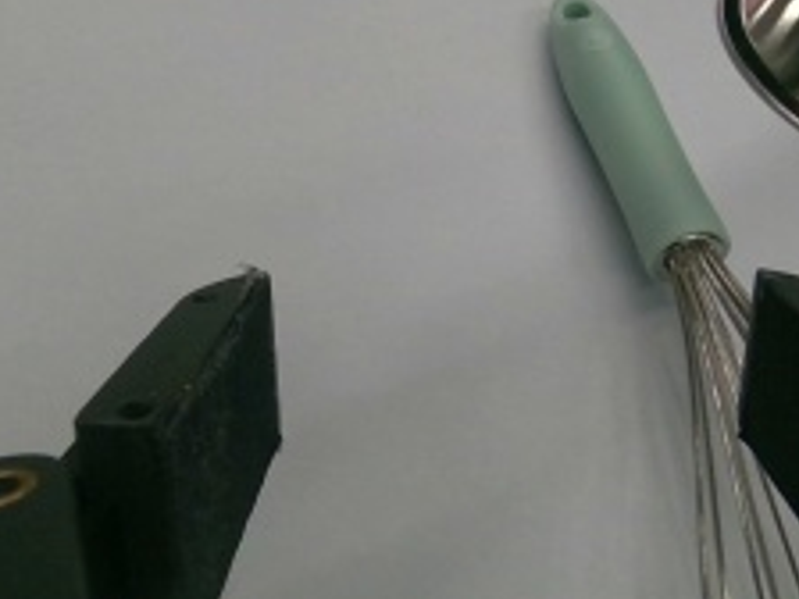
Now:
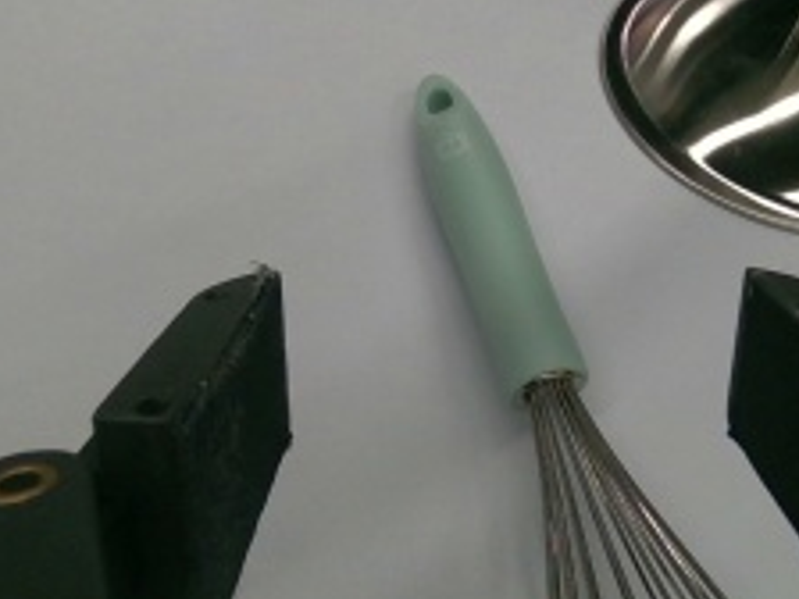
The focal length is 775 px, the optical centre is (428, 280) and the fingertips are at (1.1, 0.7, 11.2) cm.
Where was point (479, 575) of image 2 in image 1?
[605, 452]
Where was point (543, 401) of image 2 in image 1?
[685, 264]
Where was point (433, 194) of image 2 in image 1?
[568, 89]
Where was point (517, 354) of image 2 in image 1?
[658, 219]
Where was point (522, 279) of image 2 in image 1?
[661, 154]
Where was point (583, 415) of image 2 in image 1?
[728, 280]
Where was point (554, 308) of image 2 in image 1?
[694, 182]
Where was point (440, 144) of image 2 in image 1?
[582, 40]
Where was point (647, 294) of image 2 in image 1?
[765, 214]
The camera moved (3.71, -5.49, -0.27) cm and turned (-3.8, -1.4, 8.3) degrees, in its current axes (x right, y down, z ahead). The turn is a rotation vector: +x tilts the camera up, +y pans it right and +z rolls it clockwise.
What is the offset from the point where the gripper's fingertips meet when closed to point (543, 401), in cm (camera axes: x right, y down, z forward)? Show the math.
Match in image 1: (685, 264)
Lens distortion: small
With the camera's turn undone = (685, 264) rotated by (3.8, 1.4, -8.3) degrees = (699, 173)
Disparity in y = 173 − 401 = -228 px
Pixels from centre = 173 − 280 = -107 px
Depth = (focal length × move down − pixels from centre × move ahead) / disparity = (775 × (-5.49) − (-107) × (-0.27)) / (-228) = (-4254.75 − 28.89) / (-228) = -4283.64 / (-228) = 18.8 cm
Right of the camera = (x − centre x) × depth / focal length = (543 − 428) × 18.8 / 775 = 2.8 cm
Down from the camera = (y − centre y) × depth / focal length = (401 − 280) × 18.8 / 775 = 2.9 cm
Offset = (right, down, depth) − fingertips = (2.8, 2.9, 18.8) − (1.1, 0.7, 11.2) = (1.7, 2.2, 7.6) cm
Between the fingers? no
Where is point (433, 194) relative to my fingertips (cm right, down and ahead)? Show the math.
Match in image 1: (568, 89)
Lens distortion: small
With the camera's turn undone = (568, 89) rotated by (3.8, 1.4, -8.3) degrees = (557, 12)
Disparity in y = 12 − 194 = -182 px
Pixels from centre = 12 − 280 = -268 px
Depth = (focal length × move down − pixels from centre × move ahead) / disparity = (775 × (-5.49) − (-268) × (-0.27)) / (-182) = (-4254.75 − 72.36) / (-182) = -4327.11 / (-182) = 23.8 cm
Right of the camera = (x − centre x) × depth / focal length = (433 − 428) × 23.8 / 775 = 0.2 cm
Down from the camera = (y − centre y) × depth / focal length = (194 − 280) × 23.8 / 775 = -2.6 cm
Offset = (right, down, depth) − fingertips = (0.2, -2.6, 23.8) − (1.1, 0.7, 11.2) = (-0.9, -3.3, 12.6) cm
Between the fingers? no
